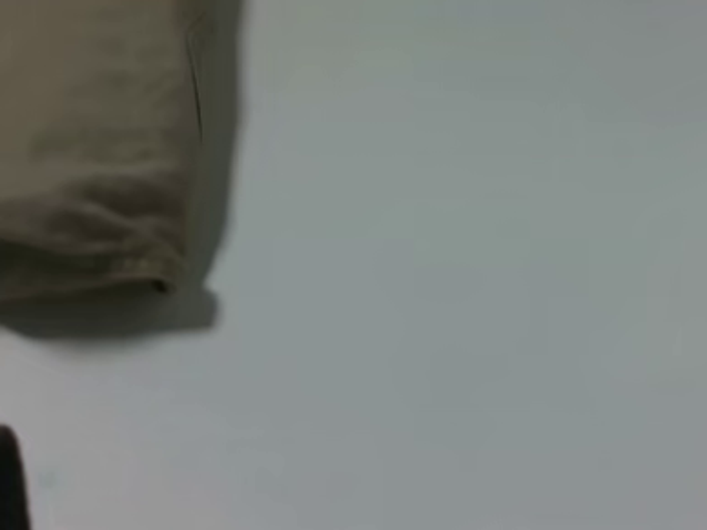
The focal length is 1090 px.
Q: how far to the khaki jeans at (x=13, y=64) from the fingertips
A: 41.4 cm
